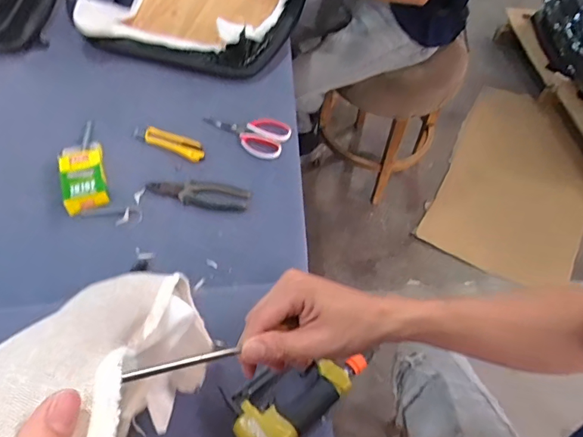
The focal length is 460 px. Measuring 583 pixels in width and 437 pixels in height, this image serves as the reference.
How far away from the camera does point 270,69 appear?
1.073 metres

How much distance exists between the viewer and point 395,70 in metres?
1.419

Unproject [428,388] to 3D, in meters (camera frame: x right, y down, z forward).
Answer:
(0.202, 0.250, 0.678)

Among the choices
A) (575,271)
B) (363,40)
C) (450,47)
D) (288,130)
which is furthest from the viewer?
(575,271)

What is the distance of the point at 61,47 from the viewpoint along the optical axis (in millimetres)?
1122

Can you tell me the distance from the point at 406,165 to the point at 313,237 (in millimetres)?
499

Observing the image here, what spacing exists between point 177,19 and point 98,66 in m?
0.253

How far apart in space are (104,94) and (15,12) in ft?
0.999

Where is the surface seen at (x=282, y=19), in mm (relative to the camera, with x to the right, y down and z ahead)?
(-22, -500, 1157)

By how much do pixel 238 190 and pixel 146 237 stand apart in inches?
7.39

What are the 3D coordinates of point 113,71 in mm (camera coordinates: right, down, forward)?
(-411, -340, 1066)

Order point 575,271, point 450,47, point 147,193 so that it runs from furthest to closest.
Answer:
point 575,271, point 450,47, point 147,193

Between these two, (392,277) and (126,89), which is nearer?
(126,89)

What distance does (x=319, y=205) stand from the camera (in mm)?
1763

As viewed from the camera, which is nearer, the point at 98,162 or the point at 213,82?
the point at 98,162

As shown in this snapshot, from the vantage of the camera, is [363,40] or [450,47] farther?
[450,47]

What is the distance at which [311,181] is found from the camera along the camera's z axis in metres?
1.812

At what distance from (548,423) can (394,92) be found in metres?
1.025

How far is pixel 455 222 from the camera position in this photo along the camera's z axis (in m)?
2.015

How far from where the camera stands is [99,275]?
0.787 metres

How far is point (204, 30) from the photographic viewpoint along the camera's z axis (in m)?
1.216

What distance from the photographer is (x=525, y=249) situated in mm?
2039

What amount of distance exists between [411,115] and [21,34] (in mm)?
1178
